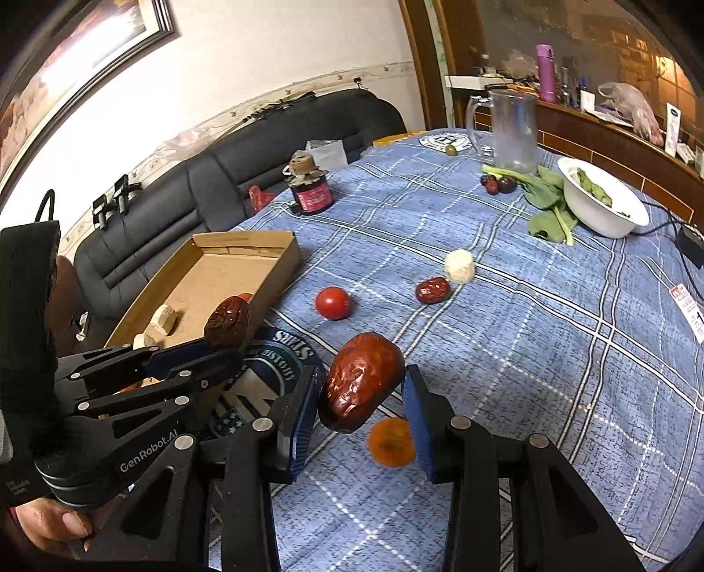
the point at 548,143 depth (from camera): 63.4cm
the point at 381,113 depth estimate: 110.6cm
the point at 542,273 depth: 22.2cm
camera-to-point at 427,163 distance: 43.1cm
